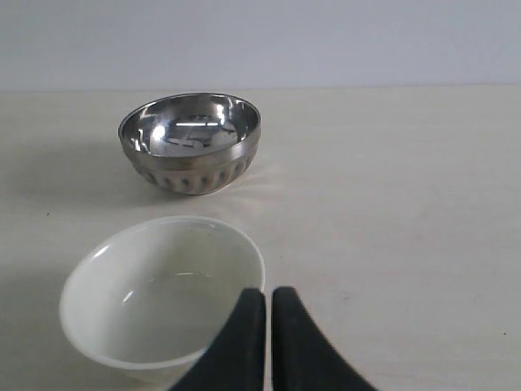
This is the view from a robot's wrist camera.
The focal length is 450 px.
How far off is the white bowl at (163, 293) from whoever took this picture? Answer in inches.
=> ~13.5in
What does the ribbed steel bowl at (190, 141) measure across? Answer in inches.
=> ~4.8in
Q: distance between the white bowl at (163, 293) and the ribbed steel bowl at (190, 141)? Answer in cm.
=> ~18.4cm
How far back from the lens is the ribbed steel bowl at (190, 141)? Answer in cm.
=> ~46.9cm
